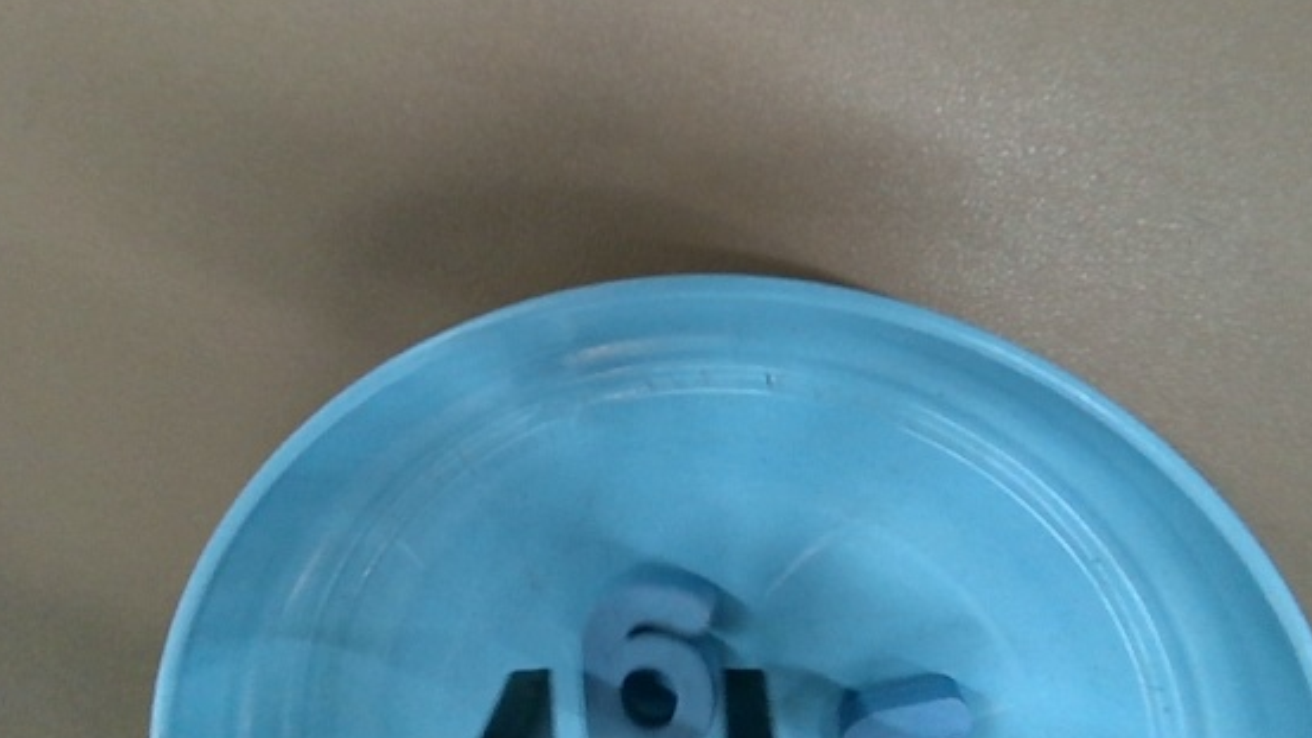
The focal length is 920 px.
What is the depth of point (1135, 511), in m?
0.14
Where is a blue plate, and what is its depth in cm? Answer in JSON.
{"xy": [909, 497], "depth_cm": 15.5}
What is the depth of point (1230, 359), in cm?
14.9
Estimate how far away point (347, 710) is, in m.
0.17
